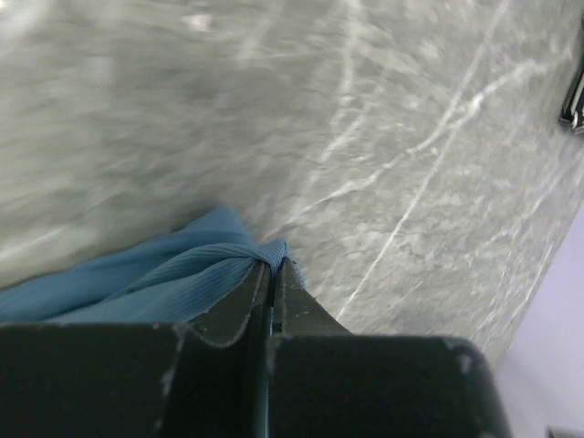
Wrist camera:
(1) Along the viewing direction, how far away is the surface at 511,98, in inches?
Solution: 12.4 in.
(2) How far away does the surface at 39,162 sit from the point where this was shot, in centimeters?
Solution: 14.5 cm.
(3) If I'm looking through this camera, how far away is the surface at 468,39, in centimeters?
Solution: 25.6 cm.
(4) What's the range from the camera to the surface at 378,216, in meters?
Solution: 0.275 m.
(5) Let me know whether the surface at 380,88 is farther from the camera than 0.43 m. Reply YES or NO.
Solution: NO.
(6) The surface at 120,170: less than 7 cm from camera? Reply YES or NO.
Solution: NO.
